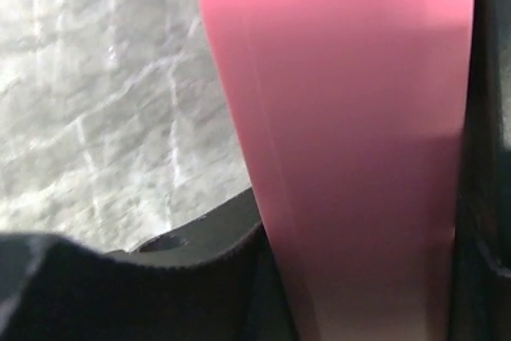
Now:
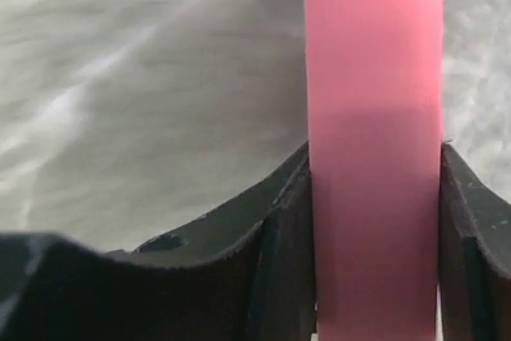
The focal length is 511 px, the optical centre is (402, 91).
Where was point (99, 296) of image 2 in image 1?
on the gripper
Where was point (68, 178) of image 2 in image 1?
out of view
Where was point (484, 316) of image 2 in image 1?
on the gripper
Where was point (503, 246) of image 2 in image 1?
on the gripper
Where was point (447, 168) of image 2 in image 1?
on the gripper
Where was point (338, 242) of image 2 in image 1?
moved
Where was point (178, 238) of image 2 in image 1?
on the gripper
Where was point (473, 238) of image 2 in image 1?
on the gripper
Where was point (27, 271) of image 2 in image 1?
on the gripper
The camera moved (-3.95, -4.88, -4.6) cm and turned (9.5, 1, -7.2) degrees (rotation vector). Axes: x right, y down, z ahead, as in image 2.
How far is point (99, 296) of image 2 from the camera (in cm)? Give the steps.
Match in image 1: it moves with the camera, so can't triangulate
Depth ≈ 4.1 cm
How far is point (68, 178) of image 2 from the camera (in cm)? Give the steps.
Match in image 1: out of view, so can't triangulate
Depth ≈ 18.1 cm
